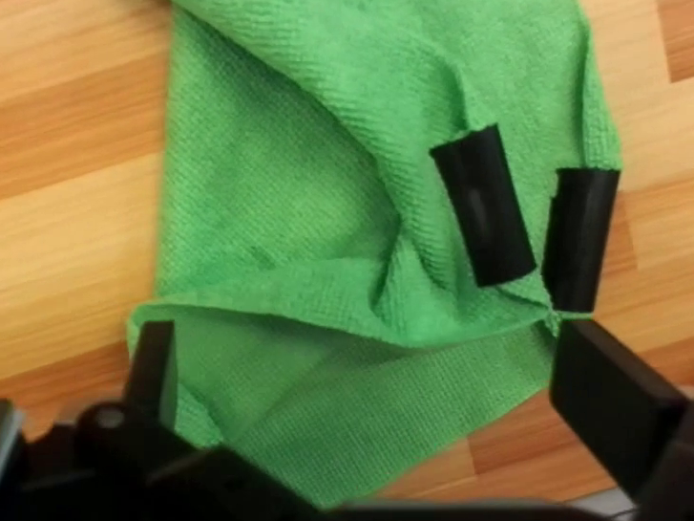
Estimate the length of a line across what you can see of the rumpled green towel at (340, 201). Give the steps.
Actual size ~ 15.9 cm
Edges: (159, 219), (618, 175)
Size in the image = sqrt((618 - 159)**2 + (219 - 175)**2) = 461 px
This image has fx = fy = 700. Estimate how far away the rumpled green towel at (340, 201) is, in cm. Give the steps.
Distance from the camera = focal length * actual size / size in the image = 700 * 15.9 / 461 = 24.1 cm
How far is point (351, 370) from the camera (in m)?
0.256
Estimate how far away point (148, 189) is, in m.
0.245
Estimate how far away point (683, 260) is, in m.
0.257
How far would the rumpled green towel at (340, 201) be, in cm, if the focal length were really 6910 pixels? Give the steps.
Distance from the camera = focal length * actual size / size in the image = 6910 * 15.9 / 461 = 238.3 cm
